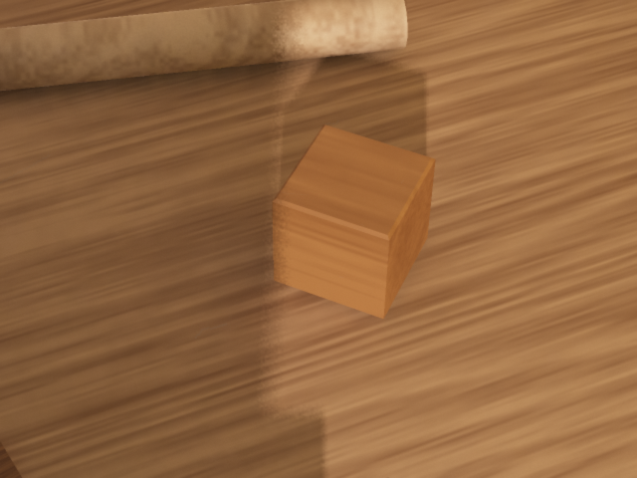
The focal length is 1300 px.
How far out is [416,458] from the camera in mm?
416

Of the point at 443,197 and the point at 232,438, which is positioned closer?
the point at 232,438

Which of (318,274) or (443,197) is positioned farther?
(443,197)

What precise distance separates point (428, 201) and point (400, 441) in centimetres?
9.0

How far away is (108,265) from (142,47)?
4.00 inches

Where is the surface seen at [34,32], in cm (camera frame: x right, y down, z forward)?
(-11.4, -8.3, 52.1)

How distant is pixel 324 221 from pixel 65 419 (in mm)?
107

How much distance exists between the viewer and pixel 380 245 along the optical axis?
0.428 metres

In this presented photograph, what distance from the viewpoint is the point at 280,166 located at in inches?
19.95

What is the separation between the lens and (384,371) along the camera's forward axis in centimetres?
44.0

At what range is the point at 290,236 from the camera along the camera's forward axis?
444 mm

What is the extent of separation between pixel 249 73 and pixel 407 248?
0.430ft

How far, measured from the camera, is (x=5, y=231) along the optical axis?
482 millimetres

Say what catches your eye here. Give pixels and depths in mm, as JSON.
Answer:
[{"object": "block", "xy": [351, 220], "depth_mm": 429}]

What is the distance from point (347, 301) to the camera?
1.494 ft

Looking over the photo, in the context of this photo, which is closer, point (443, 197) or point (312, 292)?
point (312, 292)

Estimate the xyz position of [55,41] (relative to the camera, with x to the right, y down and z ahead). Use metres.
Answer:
(-0.105, -0.079, 0.520)

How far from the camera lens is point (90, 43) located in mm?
521
